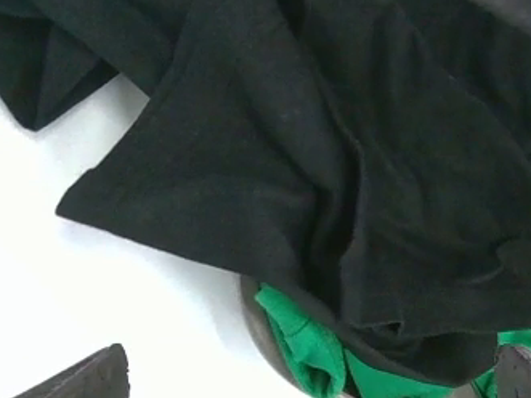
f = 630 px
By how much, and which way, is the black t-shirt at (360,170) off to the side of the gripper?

2.1 cm to the right

